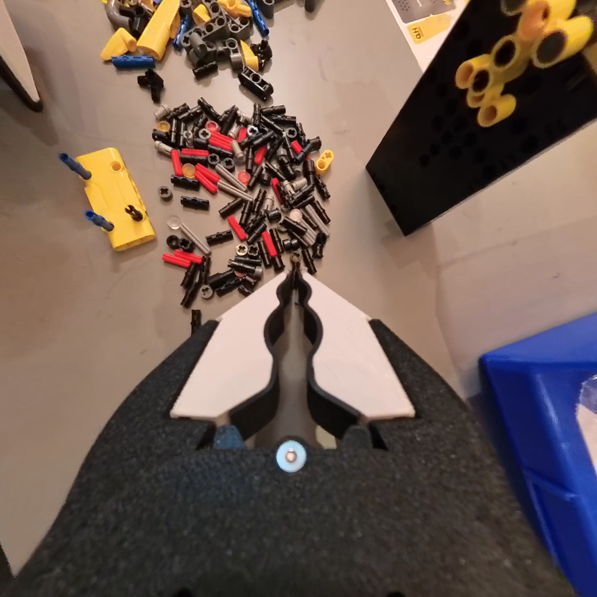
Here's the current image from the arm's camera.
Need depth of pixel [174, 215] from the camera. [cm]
Approximately 15.3 centimeters.
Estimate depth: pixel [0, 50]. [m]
Approximately 0.098 meters.
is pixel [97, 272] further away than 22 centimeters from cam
No.
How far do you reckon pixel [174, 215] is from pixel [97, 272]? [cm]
Approximately 5.4 centimeters.
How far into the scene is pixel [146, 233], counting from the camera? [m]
Approximately 0.142 meters.
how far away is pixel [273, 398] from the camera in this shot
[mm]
Approximately 72 millimeters.
